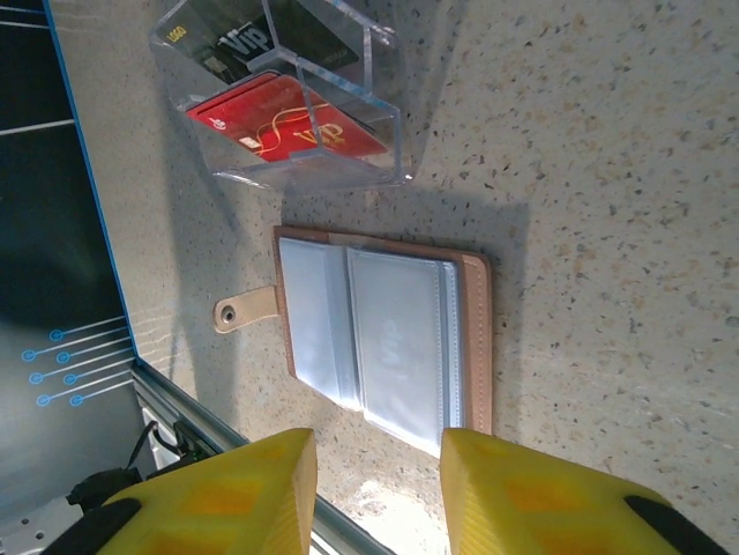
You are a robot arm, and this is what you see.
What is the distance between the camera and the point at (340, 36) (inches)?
6.6 in.
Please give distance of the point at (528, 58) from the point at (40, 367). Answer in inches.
30.7 in.
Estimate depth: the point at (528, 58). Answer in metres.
0.147 m.
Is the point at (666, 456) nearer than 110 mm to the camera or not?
No.
